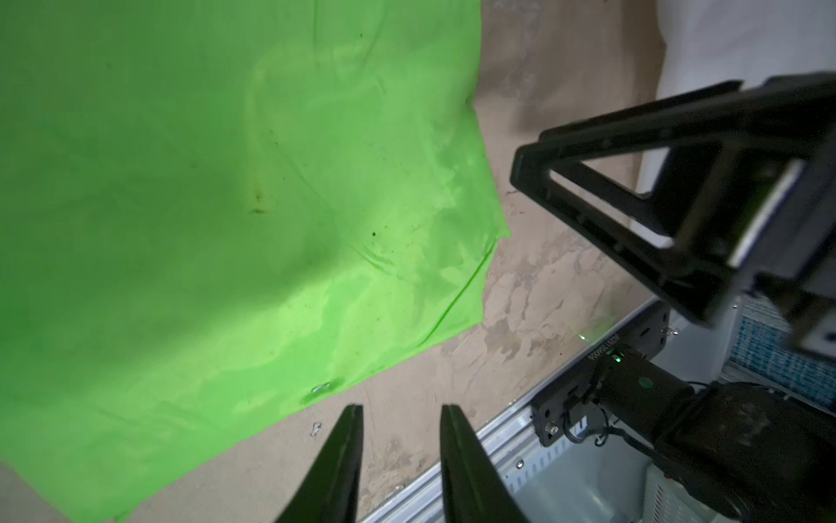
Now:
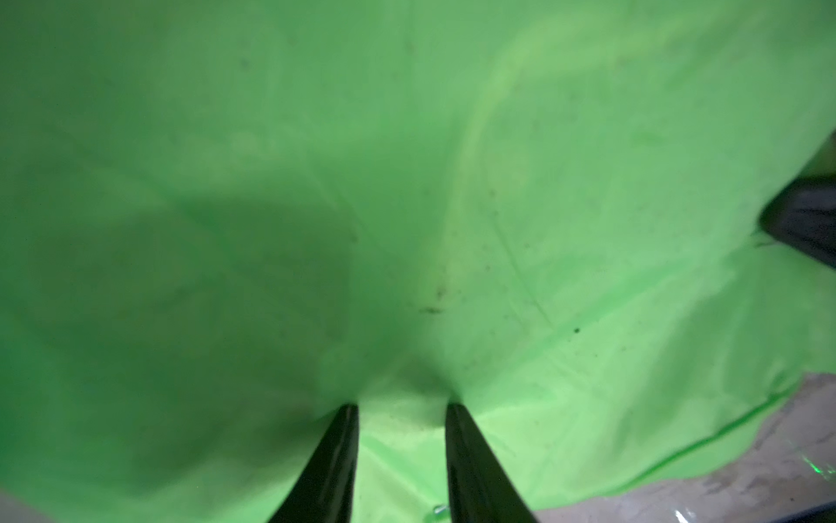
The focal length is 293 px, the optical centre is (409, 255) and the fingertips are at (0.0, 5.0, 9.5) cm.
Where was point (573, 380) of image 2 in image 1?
[384, 270]
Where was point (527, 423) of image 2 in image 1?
[363, 305]
